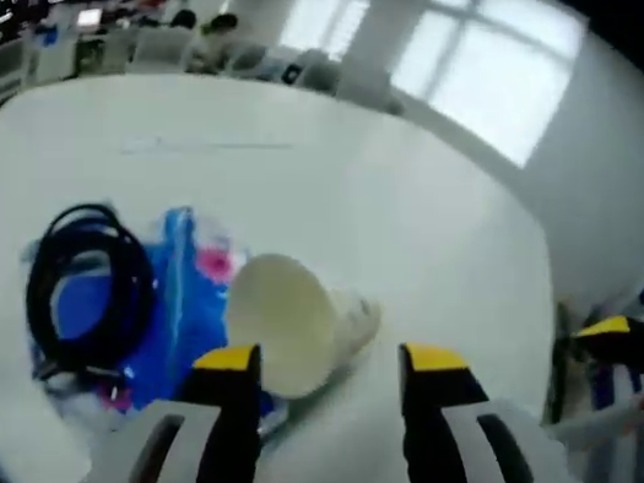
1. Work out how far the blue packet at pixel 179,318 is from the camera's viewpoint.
0.106m.
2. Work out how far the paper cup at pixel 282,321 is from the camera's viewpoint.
0.112m.
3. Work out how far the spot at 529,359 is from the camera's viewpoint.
0.241m.
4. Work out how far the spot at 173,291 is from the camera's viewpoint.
0.112m.
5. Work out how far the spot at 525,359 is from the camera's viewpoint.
0.239m.
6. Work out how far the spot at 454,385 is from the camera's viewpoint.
0.067m.
